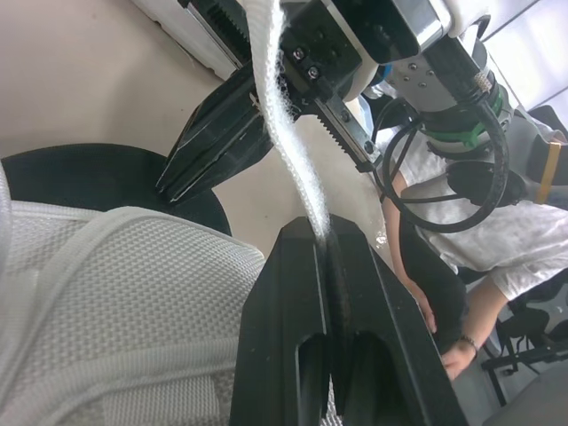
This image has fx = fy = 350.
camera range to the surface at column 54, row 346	0.071 metres
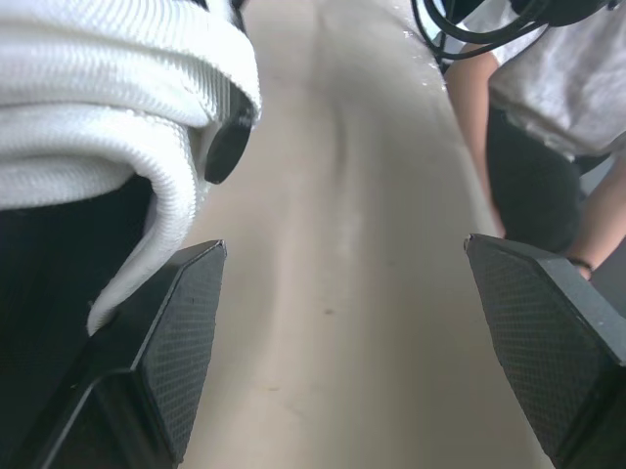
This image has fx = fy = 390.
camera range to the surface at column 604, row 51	0.697 metres
